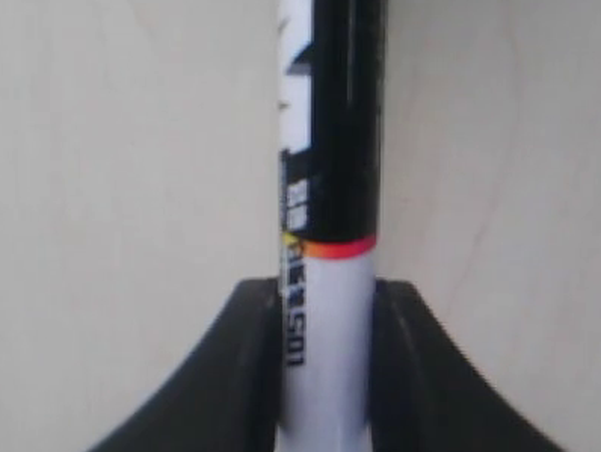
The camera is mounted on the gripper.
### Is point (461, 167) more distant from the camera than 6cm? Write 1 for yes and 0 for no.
1

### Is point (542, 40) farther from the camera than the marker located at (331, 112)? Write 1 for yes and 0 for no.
1

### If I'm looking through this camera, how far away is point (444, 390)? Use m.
About 0.086m.

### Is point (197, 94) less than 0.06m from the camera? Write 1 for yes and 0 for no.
0

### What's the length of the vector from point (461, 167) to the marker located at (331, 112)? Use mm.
The distance is about 54mm.

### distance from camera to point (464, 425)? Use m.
Around 0.079m.

